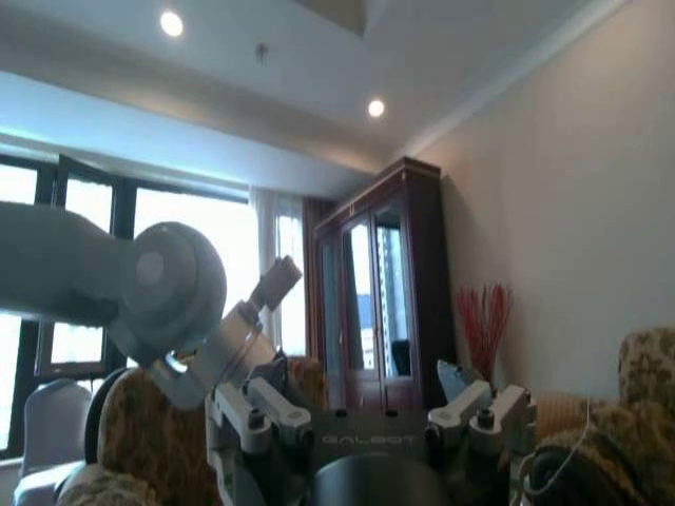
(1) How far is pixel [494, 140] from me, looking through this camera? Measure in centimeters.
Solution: 254.1 cm from the camera.
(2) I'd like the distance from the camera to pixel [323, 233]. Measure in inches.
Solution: It's 150.1 in away.
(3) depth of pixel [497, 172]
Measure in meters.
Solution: Pixel [497, 172] sits about 2.503 m away.
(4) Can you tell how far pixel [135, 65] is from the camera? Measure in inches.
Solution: Approximately 91.3 in.
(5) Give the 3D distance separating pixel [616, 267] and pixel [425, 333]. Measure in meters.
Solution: roughly 1.169 m
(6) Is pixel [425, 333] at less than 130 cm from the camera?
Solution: no
